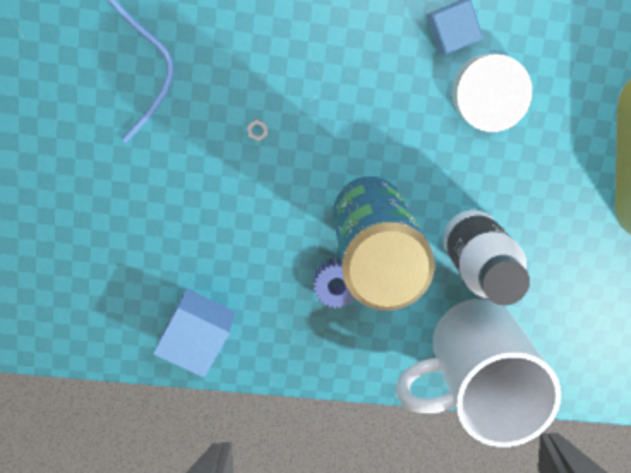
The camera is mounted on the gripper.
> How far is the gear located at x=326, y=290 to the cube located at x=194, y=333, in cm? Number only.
9.9
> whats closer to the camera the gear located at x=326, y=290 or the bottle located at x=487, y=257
bottle
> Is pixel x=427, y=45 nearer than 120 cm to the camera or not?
Yep
